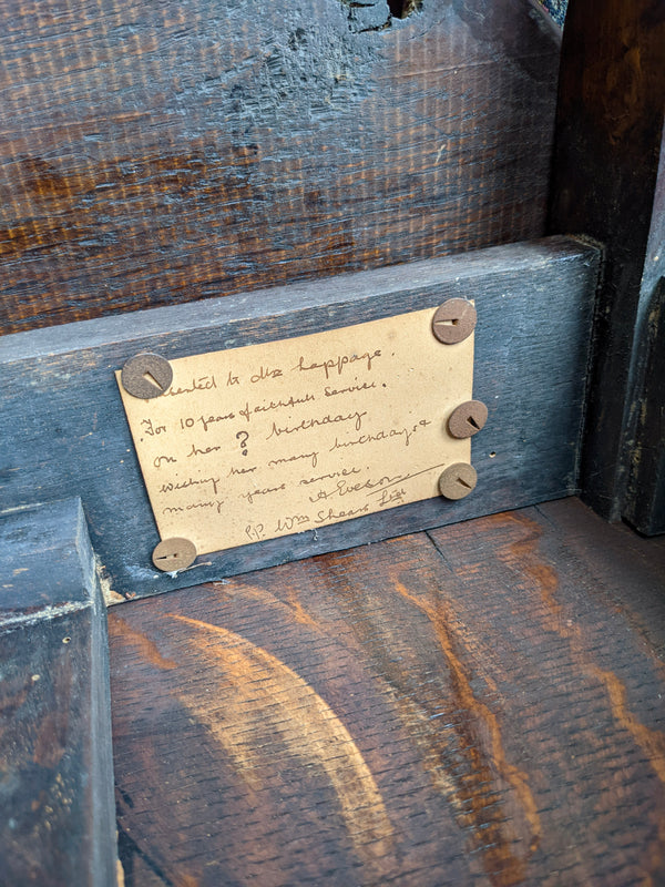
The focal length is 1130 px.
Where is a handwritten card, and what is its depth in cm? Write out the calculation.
Pixel: (303, 432)
Endpoints: (143, 476), (469, 383)
Size in pixels = √((469 - 143)² + (476 - 383)²) = 339 px
True size ≈ 8.5 cm
Distance = focal length × true size / size in pixels = 1130 × 8.5 / 339 = 28.3 cm
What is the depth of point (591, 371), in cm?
30.2
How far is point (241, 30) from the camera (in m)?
0.261
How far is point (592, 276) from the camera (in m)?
0.290
